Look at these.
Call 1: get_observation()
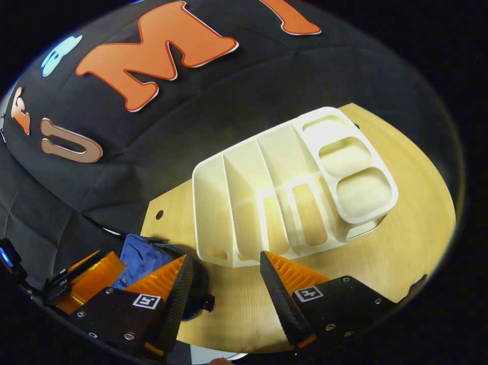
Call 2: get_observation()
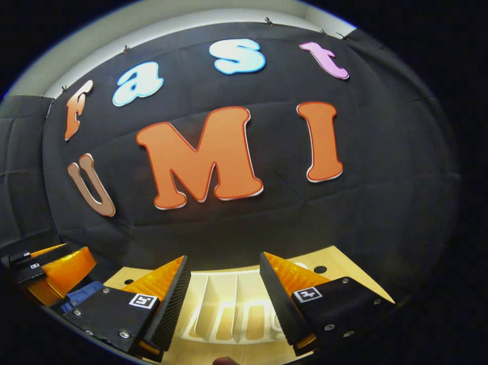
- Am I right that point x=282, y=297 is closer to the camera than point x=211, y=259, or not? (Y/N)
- Y
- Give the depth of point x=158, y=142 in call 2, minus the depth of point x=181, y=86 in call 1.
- 10.0 centimeters
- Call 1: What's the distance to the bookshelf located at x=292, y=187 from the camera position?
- 41.1 centimeters
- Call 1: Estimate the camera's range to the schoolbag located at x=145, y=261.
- 36.1 centimeters
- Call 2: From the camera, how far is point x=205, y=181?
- 46.9 centimeters
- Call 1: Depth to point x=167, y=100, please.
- 35.0 centimeters
